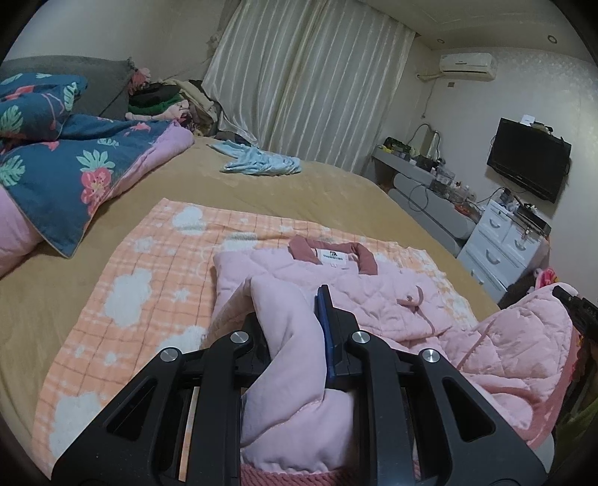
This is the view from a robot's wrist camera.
Please tell me the depth of the tan bed at (299, 186) as seen from the camera. Reply in plain English.

The depth of the tan bed at (299, 186) is 42.7 inches.

Of the spot at (203, 205) and the orange checked blanket at (150, 283), which one is farther from the camera? Reply in plain English.

In this photo, of the orange checked blanket at (150, 283) and the spot at (203, 205), the more distant one is the spot at (203, 205).

The spot at (437, 93): how much farther than the spot at (388, 258)? Reply in plain English.

The spot at (437, 93) sits deeper in the scene than the spot at (388, 258), by 56.6 inches.

For this image, determine the depth of the spot at (208, 104). Reply in plain English.

The z-distance from the camera to the spot at (208, 104) is 72.3 inches.

Judging from the image, how far is the orange checked blanket at (150, 283) from the spot at (253, 218)? Reply in plain English.

The segment joining the orange checked blanket at (150, 283) and the spot at (253, 218) has a length of 15.0 inches.

